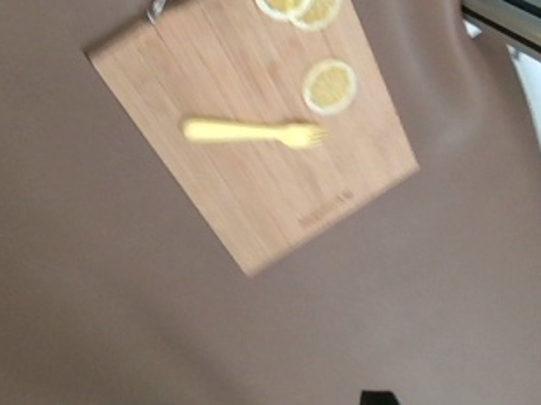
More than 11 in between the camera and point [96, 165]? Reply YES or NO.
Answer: YES
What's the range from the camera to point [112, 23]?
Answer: approximately 588 mm
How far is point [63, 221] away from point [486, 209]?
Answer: approximately 544 mm
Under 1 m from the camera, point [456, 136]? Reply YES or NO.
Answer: YES
